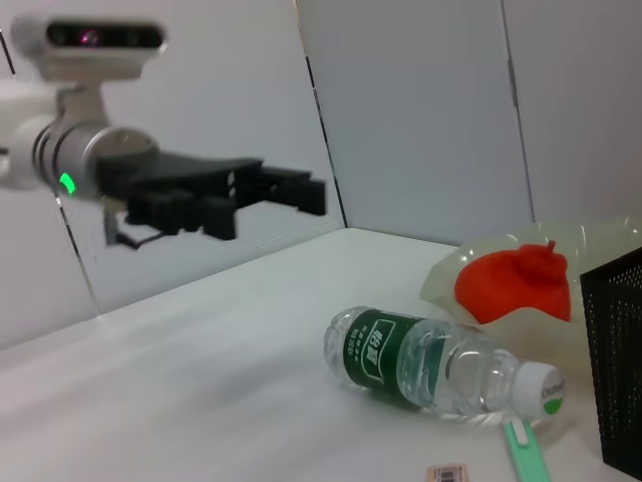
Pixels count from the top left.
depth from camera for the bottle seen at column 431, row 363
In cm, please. 39.8 cm
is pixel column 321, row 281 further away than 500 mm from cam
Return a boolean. true
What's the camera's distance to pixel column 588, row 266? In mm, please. 550 mm
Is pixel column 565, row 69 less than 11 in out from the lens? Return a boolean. false
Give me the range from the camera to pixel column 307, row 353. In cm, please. 55.6 cm
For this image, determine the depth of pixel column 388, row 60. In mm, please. 771 mm
